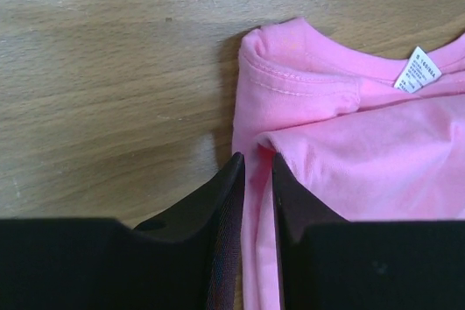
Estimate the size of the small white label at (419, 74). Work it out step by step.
Physical size: about 2.7 cm
Endpoints: (409, 92), (429, 59)
Size in the image = sqrt((429 - 409)^2 + (92 - 59)^2) = 39 px
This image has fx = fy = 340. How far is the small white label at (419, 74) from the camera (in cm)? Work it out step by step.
Depth = focal length * physical size / size in the image = 340 * 2.7 / 39 = 23.5 cm
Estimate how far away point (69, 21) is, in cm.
14.3
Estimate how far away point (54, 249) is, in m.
0.032
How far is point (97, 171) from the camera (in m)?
0.160
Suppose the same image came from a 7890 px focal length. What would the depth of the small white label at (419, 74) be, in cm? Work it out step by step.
Depth = focal length * physical size / size in the image = 7890 * 2.7 / 39 = 546.2 cm
